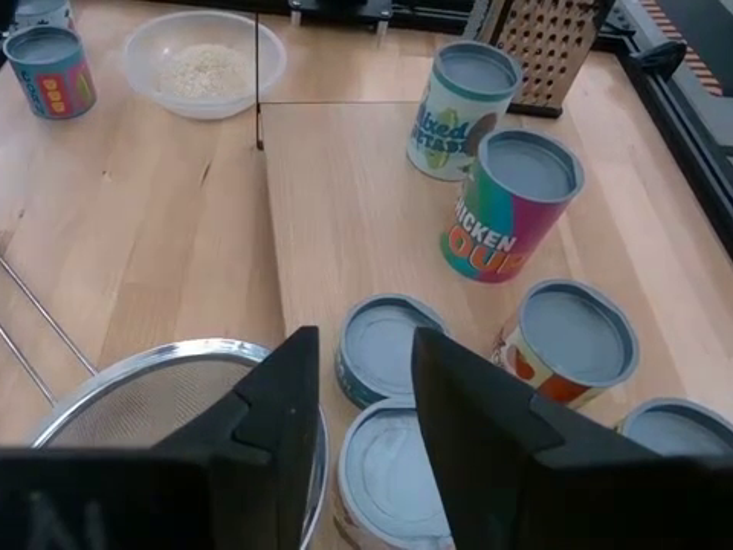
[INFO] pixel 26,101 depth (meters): 0.457
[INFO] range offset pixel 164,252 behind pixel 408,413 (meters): 0.138
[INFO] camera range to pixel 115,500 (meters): 0.033
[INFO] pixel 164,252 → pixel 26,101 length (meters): 0.245
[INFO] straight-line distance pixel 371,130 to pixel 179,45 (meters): 0.237
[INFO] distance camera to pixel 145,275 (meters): 0.364
